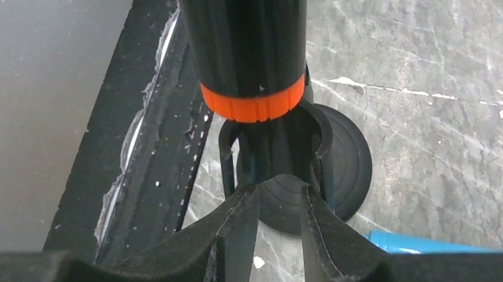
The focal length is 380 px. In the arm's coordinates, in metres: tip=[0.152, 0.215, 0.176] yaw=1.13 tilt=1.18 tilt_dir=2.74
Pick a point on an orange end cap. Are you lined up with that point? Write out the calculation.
Orange end cap: pixel (259, 109)
Where the gripper would land if it went straight down: (305, 233)
Error right in the picture ≈ 0.003 m
Error up in the picture ≈ 0.016 m
Picture right, in the arm's axes = (cos(yaw), sin(yaw)) = (cos(1.13), sin(1.13)) = (0.427, 0.904)
Picture up, in the arm's axes = (-sin(yaw), cos(yaw)) = (-0.904, 0.427)
Move = error right × picture right + error up × picture up = 0.003 × (0.427, 0.904) + 0.016 × (-0.904, 0.427) = (-0.013, 0.010) m
New position = tip + move = (0.152, 0.215) + (-0.013, 0.010) = (0.139, 0.225) m
Length of the move = √((-0.013)² + 0.010²) = 0.016 m
Lined up (within 0.02 m)? 0.016 < 0.02, so yes
